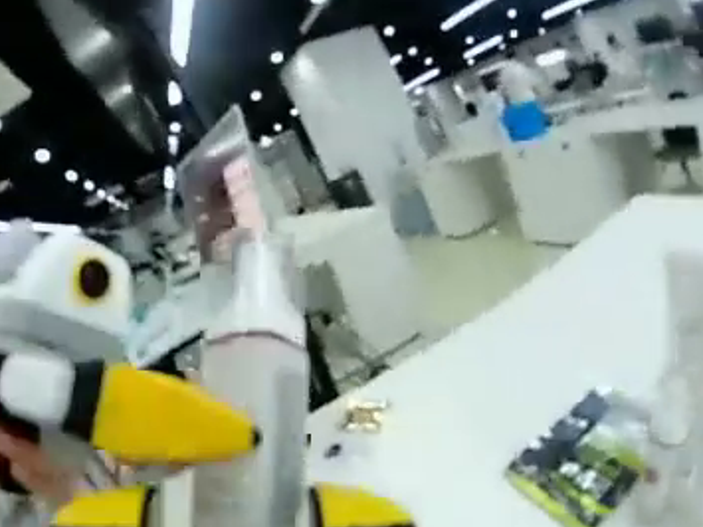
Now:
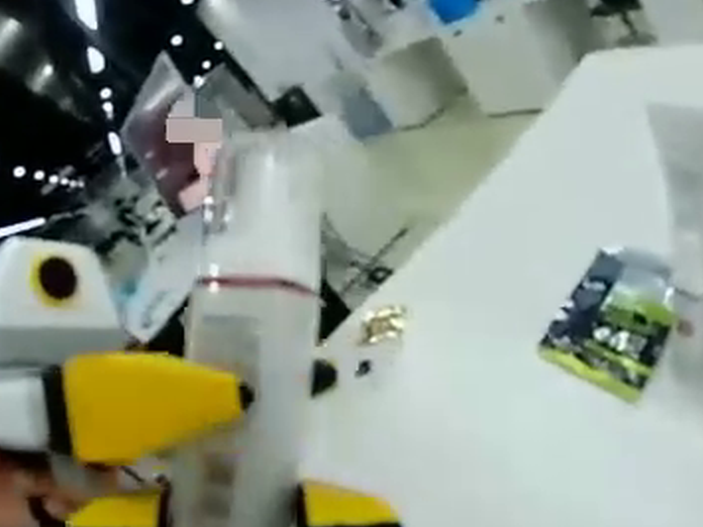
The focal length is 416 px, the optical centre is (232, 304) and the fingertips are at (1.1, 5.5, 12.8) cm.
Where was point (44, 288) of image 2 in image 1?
[80, 284]
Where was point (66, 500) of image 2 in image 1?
[33, 469]
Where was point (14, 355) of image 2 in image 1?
[39, 334]
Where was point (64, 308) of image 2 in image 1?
[92, 308]
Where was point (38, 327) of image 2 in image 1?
[67, 317]
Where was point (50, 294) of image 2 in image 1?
[84, 291]
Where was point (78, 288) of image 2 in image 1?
[108, 296]
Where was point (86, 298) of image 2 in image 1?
[113, 307]
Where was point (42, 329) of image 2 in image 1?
[70, 320]
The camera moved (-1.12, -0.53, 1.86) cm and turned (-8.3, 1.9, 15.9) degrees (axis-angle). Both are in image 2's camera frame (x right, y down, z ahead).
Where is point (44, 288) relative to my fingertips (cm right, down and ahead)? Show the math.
Same point in image 1: (80, 284)
Lens distortion: too large to triangulate
Depth by eye ~ 17.7 cm
Right of the camera ~ -8.7 cm
Down from the camera ~ -0.7 cm
From the fingertips = (right, down, depth) - fingertips = (-8.7, -0.7, 17.7) - (1.1, 5.5, 12.8) = (-9.8, -6.2, 4.9) cm
Would the fingertips close on that exact spot? no
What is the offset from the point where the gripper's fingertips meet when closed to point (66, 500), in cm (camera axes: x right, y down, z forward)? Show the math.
Same point in image 1: (33, 469)
Lens distortion: too large to triangulate
Depth by eye ~ 15.7 cm
Right of the camera ~ -7.3 cm
Down from the camera ~ 8.6 cm
From the fingertips = (right, down, depth) - fingertips = (-7.3, 8.6, 15.7) - (1.1, 5.5, 12.8) = (-8.4, 3.1, 2.9) cm
Would the fingertips close on that exact spot? no
